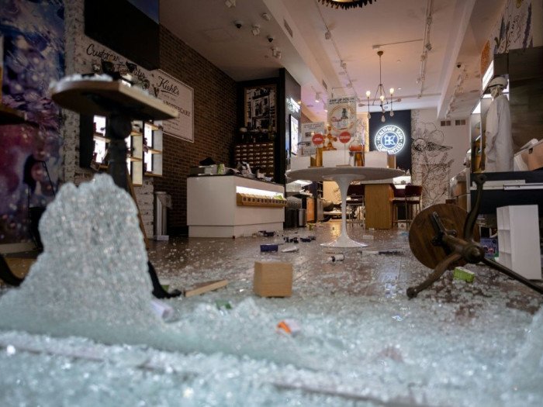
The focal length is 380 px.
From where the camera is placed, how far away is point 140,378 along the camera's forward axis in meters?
0.89

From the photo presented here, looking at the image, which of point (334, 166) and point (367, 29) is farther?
point (367, 29)

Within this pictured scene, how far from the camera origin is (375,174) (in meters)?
4.01

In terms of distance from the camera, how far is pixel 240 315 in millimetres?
1167

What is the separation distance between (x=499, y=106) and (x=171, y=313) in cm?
472

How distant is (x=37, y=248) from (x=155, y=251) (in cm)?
122

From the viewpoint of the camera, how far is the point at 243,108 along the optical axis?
31.7 feet

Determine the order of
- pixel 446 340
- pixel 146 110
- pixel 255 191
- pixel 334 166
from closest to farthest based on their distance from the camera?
1. pixel 446 340
2. pixel 146 110
3. pixel 334 166
4. pixel 255 191

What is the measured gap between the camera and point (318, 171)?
3871 mm

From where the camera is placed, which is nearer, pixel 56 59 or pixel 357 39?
pixel 56 59

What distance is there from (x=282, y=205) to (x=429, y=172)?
8.33 m

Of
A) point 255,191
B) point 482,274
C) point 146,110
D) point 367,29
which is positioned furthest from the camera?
point 367,29

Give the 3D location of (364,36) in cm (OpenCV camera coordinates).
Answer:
(214, -384, 881)

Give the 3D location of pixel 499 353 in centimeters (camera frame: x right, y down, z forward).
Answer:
(58, 38, 97)

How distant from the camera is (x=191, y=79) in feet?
25.7

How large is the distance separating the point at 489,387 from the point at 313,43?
9434 millimetres

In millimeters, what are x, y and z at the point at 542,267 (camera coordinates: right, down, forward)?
(1781, 418, 2506)

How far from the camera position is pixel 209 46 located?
308 inches

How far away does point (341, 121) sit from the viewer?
4200 mm

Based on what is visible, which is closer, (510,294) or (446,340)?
(446,340)

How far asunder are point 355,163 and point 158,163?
3.40m

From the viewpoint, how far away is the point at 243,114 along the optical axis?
9.65 meters

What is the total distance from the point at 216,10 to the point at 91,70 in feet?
9.65
